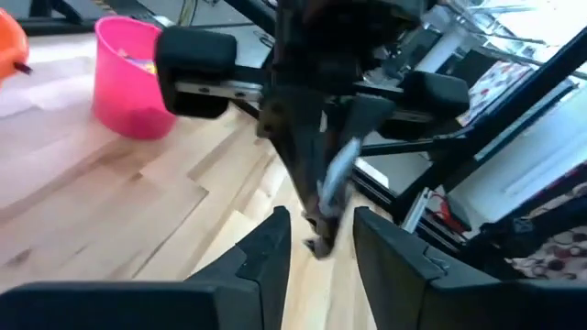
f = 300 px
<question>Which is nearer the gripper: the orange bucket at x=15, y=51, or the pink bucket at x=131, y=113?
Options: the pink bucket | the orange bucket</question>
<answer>the orange bucket</answer>
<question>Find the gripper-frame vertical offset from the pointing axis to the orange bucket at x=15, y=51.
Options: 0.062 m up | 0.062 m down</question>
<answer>0.062 m up</answer>
